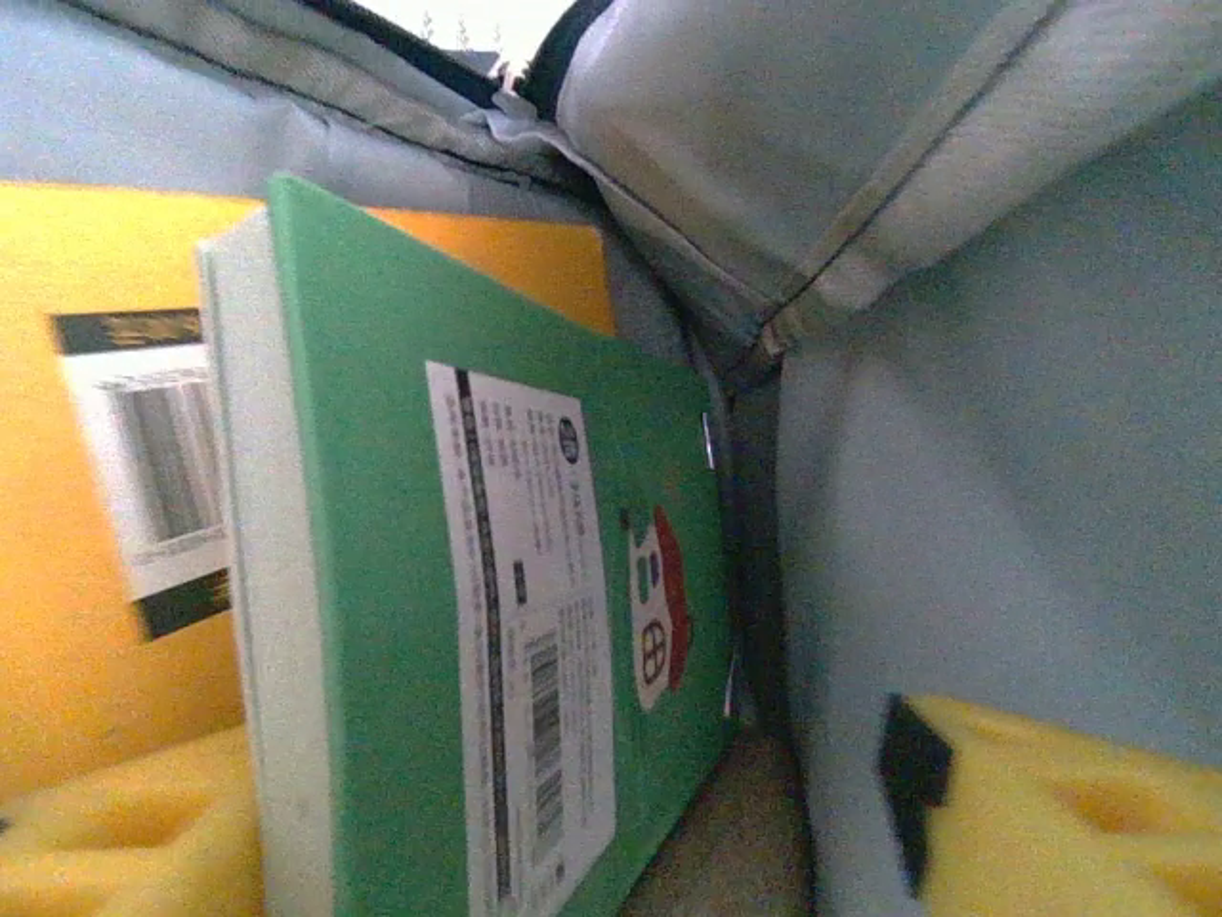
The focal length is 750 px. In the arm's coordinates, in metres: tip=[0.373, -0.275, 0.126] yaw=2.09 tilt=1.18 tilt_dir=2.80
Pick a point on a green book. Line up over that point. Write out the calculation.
Green book: pixel (459, 631)
Going straight down, the gripper lands at: (530, 724)
Gap right in the image ≈ -0.016 m
Gap up in the image ≈ 0.013 m
Image right, in the arm's axes = (cos(yaw), sin(yaw)) = (cos(2.09), sin(2.09)) = (-0.496, 0.868)
Image up, in the arm's axes = (-sin(yaw), cos(yaw)) = (-0.868, -0.496)
Move = gap right × image right + gap up × image up = -0.016 × (-0.496, 0.868) + 0.013 × (-0.868, -0.496) = (-0.003, -0.020) m
Goal = tip + move = (0.373, -0.275) + (-0.003, -0.020) = (0.370, -0.295) m
Distance to move = √((-0.003)² + (-0.020)²) = 0.02022 m
Lined up already (within 0.02 m)? 0.02022 ≥ 0.02, so no
